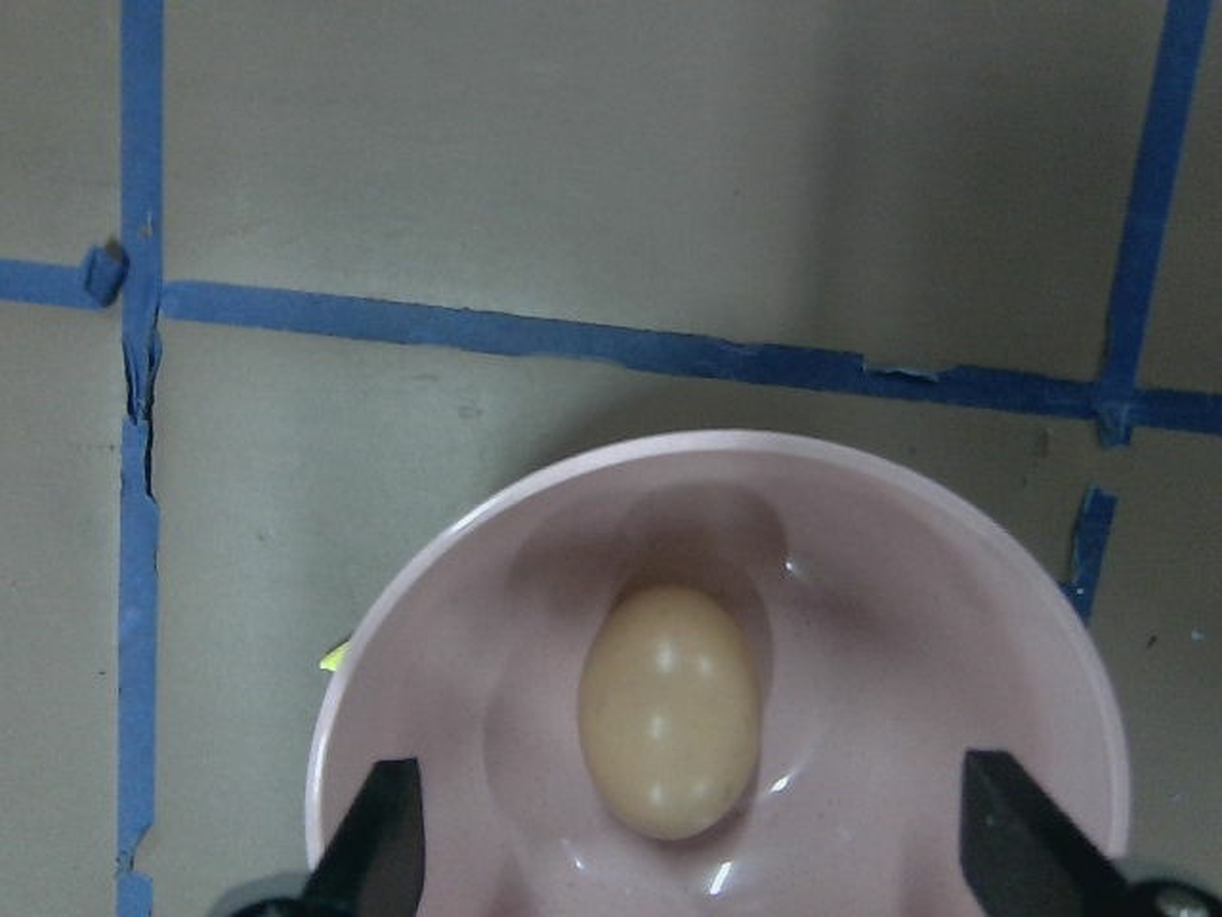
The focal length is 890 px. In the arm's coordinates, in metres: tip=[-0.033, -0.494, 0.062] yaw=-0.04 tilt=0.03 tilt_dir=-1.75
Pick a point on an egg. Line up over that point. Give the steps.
Egg: at (669, 696)
Where the gripper would land: (675, 705)
Offset right in the picture: about -0.002 m
Offset up in the picture: about 0.001 m
Picture right, in the arm's axes = (cos(yaw), sin(yaw)) = (cos(-0.04), sin(-0.04)) = (0.999, -0.040)
Picture up, in the arm's axes = (-sin(yaw), cos(yaw)) = (0.040, 0.999)
Move = offset right * picture right + offset up * picture up = -0.002 * (0.999, -0.040) + 0.001 * (0.040, 0.999) = (-0.002, 0.001) m
Goal = tip + move = (-0.033, -0.494) + (-0.002, 0.001) = (-0.035, -0.493) m
Distance to move = sqrt((-0.002)^2 + 0.001^2) = 0.002 m
Lined up before the move (within 0.02 m)? 0.002 < 0.02, so yes
